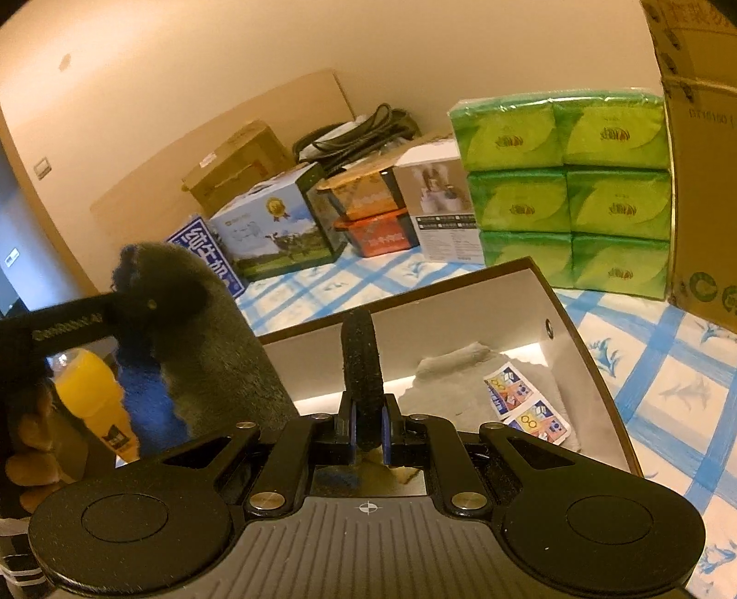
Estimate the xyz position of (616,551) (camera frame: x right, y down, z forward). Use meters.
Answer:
(0.044, 0.041, 0.038)

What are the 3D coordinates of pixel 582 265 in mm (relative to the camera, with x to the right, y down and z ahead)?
(272, -66, 373)

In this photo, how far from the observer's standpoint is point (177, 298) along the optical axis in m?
0.144

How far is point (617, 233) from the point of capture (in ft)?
1.042

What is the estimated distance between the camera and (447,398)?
0.353 meters

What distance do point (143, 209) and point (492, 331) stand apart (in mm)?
1506

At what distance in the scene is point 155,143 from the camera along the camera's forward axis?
3.913 ft

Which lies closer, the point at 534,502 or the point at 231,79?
the point at 534,502

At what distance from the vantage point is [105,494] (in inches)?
1.97

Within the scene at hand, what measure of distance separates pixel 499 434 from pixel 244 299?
782 mm

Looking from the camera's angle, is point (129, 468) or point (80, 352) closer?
point (129, 468)

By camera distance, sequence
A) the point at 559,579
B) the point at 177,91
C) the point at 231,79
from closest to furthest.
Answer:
the point at 559,579
the point at 177,91
the point at 231,79

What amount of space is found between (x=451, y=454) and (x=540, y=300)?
26.4 cm

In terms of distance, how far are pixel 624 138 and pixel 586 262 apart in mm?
168

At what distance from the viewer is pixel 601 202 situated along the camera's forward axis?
12.26 inches

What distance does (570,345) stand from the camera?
229 millimetres

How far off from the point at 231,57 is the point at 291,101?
394 millimetres

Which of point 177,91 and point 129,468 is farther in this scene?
point 177,91

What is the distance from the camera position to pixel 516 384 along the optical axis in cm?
30.1

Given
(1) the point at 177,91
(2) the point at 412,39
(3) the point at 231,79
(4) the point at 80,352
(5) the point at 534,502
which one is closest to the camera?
(5) the point at 534,502

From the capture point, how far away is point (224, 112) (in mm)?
1270

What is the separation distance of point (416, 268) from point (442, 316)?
0.257 meters

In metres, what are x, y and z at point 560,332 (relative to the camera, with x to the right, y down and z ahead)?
(0.161, 0.013, 0.256)
